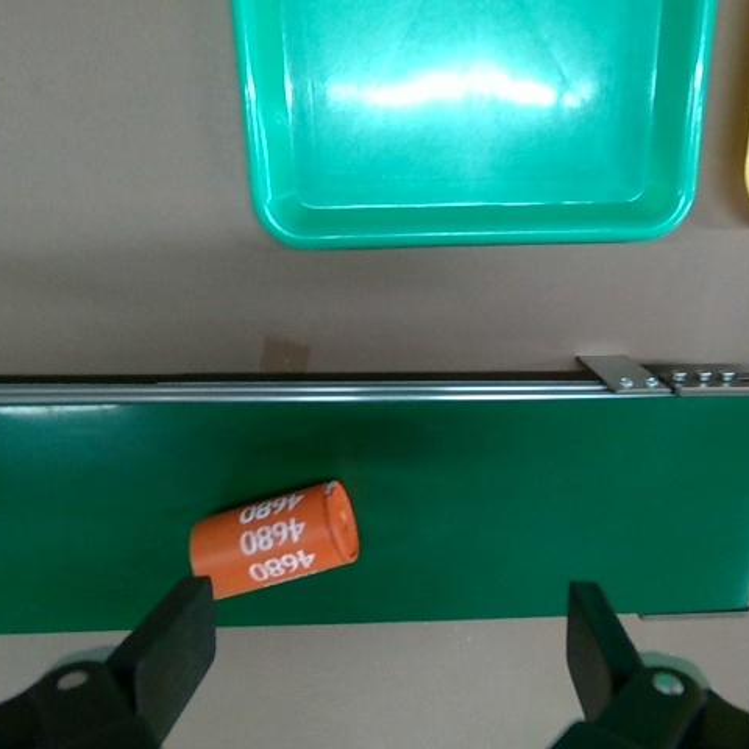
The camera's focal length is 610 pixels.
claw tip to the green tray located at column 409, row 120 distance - 27.8 centimetres
